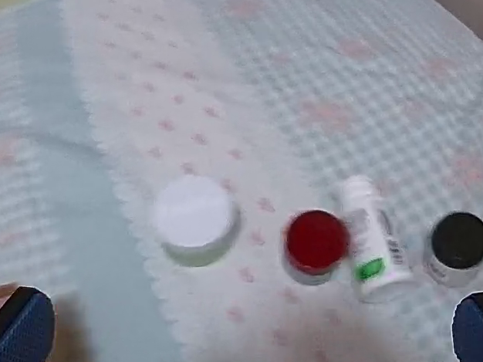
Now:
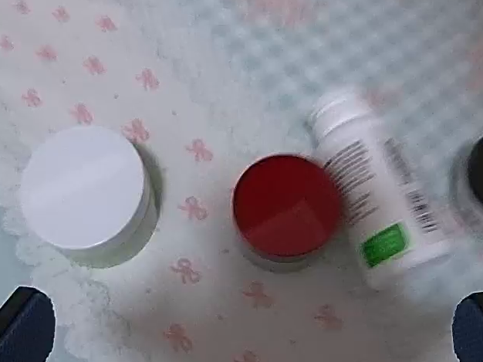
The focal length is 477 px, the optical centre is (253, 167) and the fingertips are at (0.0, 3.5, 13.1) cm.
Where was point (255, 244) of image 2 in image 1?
[291, 263]
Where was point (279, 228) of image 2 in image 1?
[307, 254]
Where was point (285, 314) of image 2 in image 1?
[304, 309]
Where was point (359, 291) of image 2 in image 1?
[352, 300]
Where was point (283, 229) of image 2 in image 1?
[309, 256]
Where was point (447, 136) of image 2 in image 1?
[428, 215]
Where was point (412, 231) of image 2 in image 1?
[387, 262]
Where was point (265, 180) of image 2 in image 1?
[302, 224]
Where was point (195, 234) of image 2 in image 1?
[255, 253]
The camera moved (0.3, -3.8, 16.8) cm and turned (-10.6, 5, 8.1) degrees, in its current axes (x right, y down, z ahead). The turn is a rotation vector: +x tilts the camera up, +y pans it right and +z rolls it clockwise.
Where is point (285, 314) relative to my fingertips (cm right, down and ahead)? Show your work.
Match in image 1: (304, 309)
Lens distortion: small
Corrected for the turn = (304, 309) rotated by (10.6, -5, -8.1) degrees = (274, 211)
Disparity in y = 211 − 314 = -103 px
Pixels from centre = 211 − 167 = 44 px
Depth = (focal length × move down − pixels from centre × move ahead) ÷ disparity = (477 × (-3.8) − 44 × 16.8) ÷ (-103) = (-1812.6 − 739.2) ÷ (-103) = -2551.8 ÷ (-103) = 24.8 cm
Right of the camera ≈ 1.7 cm
Down from the camera ≈ 8.0 cm
Offset = (right, down, depth) − fingertips = (1.7, 8.0, 24.8) − (0.0, 3.5, 13.1) = (1.7, 4.5, 11.7) cm
Would the fingertips close on that exact spot? no
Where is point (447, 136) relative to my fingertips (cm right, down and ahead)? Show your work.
Match in image 1: (428, 215)
Lens distortion: large, but it mostly cancels out here
Corrected for the turn = (428, 215) rotated by (10.6, -5, -8.1) degrees = (381, 105)
Disparity in x = 381 − 447 = -66 px
Pixels from centre = 381 − 253 = 128 px
Depth = (focal length × move right − pixels from centre × move ahead) ÷ disparity = (477 × 0.3 − 128 × 16.8) ÷ (-66) = (143.1 − 2150.4) ÷ (-66) = -2007.3 ÷ (-66) = 30.4 cm
Right of the camera ≈ 13.2 cm
Down from the camera ≈ -2.1 cm
Offset = (right, down, depth) − fingertips = (13.2, -2.1, 30.4) − (0.0, 3.5, 13.1) = (13.2, -5.6, 17.3) cm
Would the fingertips close on that exact spot? no
